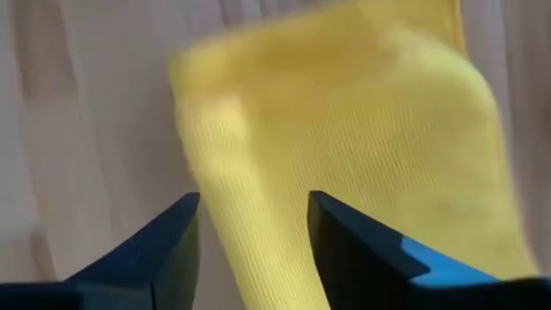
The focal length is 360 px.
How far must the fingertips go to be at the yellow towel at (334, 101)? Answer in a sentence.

The separation between the fingertips and the yellow towel at (334, 101) measures 9.0 cm.

